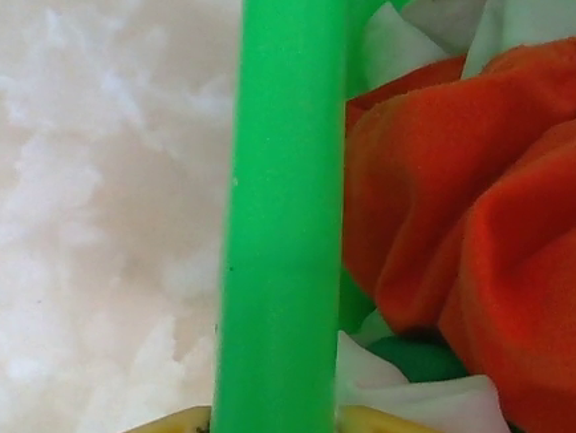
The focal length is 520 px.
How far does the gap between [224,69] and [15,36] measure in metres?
0.07

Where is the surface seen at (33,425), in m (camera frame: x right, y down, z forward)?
(-0.076, 0.062, 0.150)

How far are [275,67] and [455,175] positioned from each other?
0.192ft

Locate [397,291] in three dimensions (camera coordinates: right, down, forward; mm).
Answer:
(27, 19, 131)

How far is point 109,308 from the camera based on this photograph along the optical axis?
0.16 metres

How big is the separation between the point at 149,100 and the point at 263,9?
0.11 meters

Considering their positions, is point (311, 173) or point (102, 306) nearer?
point (311, 173)

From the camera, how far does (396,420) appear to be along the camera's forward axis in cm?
8.2

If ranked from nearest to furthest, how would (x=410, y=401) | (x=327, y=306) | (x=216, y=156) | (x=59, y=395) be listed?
(x=327, y=306), (x=410, y=401), (x=59, y=395), (x=216, y=156)

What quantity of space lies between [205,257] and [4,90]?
87 millimetres

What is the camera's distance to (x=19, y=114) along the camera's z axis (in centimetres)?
17.1

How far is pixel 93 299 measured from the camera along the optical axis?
0.528 feet

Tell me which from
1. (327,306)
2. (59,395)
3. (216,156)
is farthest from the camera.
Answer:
(216,156)

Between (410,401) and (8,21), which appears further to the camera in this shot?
(8,21)

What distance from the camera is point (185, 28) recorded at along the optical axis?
7.32 inches

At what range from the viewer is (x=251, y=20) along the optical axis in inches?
2.94

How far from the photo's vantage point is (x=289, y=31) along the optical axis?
73mm

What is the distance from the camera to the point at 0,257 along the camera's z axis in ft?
0.52

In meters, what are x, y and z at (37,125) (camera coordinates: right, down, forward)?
(-0.083, -0.030, 0.171)

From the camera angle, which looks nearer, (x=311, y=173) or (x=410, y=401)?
(x=311, y=173)

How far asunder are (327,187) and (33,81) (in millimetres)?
144

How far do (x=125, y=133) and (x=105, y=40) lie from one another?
3.5 centimetres

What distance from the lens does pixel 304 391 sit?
0.07 metres
